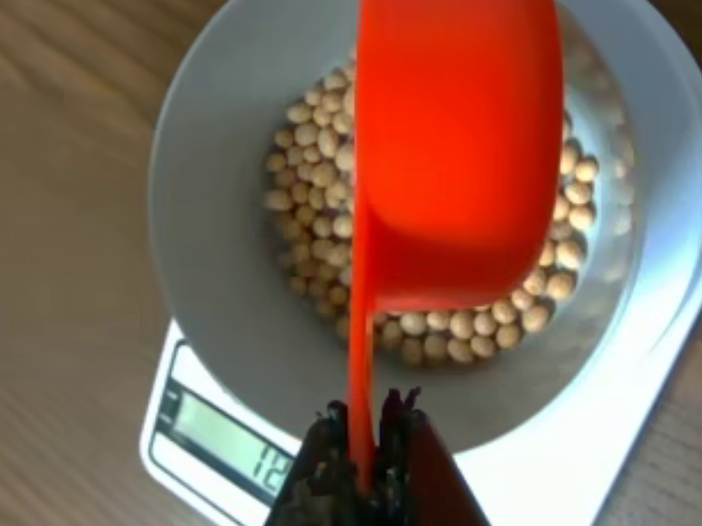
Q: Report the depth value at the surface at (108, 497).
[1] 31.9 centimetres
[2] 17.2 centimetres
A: 1
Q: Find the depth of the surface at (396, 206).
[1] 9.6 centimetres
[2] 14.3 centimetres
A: 1
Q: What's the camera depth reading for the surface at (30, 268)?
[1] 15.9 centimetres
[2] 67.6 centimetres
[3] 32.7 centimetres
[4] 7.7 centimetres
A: 3
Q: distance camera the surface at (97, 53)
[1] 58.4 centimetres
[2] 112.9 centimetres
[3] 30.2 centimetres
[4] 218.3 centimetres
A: 3
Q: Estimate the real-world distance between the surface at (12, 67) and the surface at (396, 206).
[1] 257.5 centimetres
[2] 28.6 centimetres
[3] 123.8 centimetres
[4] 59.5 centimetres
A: 2
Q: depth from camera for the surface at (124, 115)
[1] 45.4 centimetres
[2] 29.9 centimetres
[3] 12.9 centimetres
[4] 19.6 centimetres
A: 2
